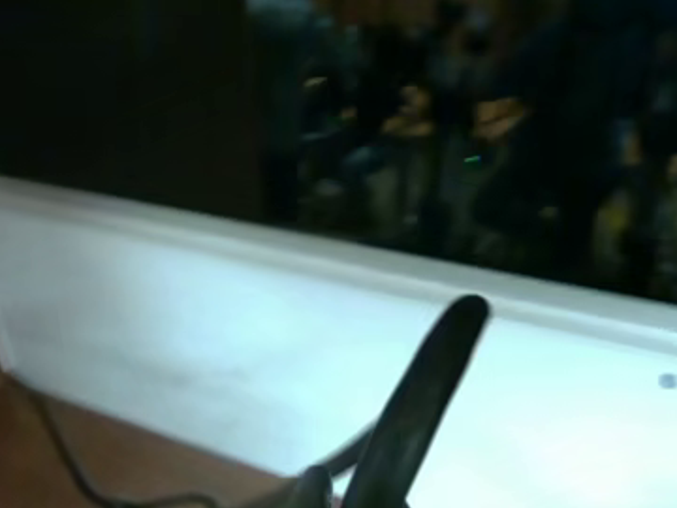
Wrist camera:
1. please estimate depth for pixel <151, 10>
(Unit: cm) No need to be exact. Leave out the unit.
84
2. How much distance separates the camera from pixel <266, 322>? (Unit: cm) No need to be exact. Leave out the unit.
82
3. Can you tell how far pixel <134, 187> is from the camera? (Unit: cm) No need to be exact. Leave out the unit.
95
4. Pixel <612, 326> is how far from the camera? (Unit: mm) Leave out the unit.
635
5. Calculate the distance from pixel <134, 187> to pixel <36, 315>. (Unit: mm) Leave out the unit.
298
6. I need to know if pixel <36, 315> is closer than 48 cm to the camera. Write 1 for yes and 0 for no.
0
